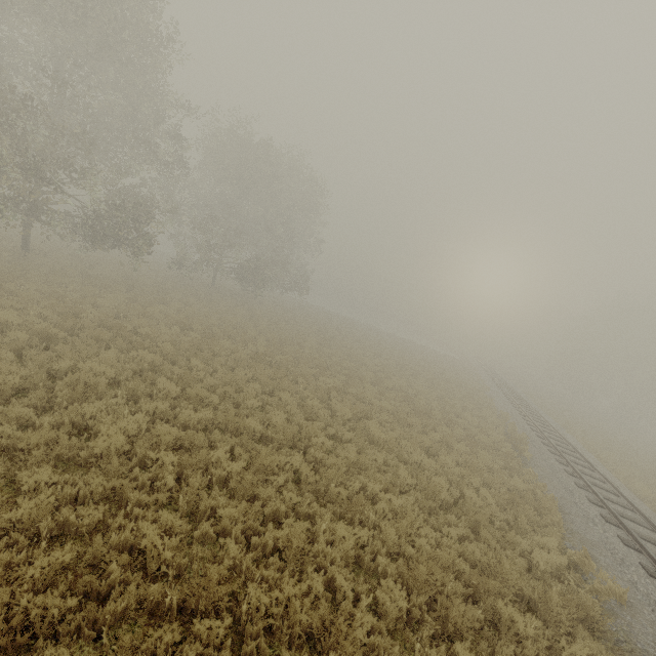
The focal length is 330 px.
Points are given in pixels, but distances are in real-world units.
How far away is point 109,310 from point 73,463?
35.3 ft

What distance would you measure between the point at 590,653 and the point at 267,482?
266 inches

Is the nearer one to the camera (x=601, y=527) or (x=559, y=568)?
(x=559, y=568)

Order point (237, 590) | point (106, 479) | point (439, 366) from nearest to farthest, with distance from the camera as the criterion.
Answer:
point (237, 590) → point (106, 479) → point (439, 366)

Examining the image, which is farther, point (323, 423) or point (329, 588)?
point (323, 423)

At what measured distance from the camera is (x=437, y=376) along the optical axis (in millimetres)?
29641

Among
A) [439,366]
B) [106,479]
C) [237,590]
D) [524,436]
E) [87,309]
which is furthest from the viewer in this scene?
[439,366]

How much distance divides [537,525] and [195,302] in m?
21.8

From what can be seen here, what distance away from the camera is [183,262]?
2817 centimetres

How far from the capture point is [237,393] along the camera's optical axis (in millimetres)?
11359

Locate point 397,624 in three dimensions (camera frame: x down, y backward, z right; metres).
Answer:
(4.99, -5.51, 1.16)

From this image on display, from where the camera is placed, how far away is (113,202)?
2073 centimetres

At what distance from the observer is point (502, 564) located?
6.96 meters

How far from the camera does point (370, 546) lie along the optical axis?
6.73 meters

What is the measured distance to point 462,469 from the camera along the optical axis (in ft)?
37.1

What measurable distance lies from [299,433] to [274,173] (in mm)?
24786

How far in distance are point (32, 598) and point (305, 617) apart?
11.1 feet

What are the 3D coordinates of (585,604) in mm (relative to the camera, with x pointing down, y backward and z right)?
(5741, -6816, 5357)

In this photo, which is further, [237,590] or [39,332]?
[39,332]

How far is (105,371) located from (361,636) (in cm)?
936

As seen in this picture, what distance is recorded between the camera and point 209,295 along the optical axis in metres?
28.3

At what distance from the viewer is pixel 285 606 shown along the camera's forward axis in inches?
203
